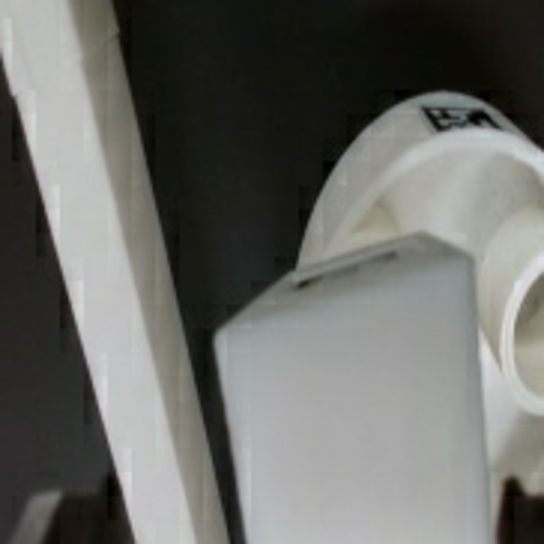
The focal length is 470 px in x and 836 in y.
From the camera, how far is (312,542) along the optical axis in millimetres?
75

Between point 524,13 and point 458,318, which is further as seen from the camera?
point 524,13

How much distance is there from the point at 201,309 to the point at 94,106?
0.198ft

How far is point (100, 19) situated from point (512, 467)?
17.0 centimetres

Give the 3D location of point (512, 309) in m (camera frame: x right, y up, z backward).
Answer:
(0.069, -0.006, -0.136)

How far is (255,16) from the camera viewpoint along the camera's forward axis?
6.05 inches

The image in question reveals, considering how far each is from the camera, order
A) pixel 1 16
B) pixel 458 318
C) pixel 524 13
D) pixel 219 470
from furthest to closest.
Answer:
pixel 219 470, pixel 524 13, pixel 1 16, pixel 458 318

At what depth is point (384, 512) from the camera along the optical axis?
0.07 m

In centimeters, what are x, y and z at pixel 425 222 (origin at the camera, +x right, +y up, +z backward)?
(5.2, 0.9, -16.0)

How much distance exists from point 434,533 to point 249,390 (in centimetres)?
3.2

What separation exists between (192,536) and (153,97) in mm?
86

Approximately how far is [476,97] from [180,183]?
0.10 metres

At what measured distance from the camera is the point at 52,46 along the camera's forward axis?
12.8cm

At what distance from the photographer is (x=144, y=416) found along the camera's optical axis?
153 millimetres

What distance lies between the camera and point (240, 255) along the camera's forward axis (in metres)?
0.17

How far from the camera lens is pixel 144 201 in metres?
0.16

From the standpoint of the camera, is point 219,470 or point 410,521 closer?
point 410,521

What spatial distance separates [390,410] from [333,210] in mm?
81

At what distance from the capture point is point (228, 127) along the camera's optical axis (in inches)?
6.38

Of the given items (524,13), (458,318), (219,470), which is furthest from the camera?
(219,470)

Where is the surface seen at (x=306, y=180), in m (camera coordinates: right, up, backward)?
(0.012, 0.018, -0.165)

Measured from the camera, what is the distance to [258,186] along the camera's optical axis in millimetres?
166

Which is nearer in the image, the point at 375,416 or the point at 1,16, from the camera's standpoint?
the point at 375,416
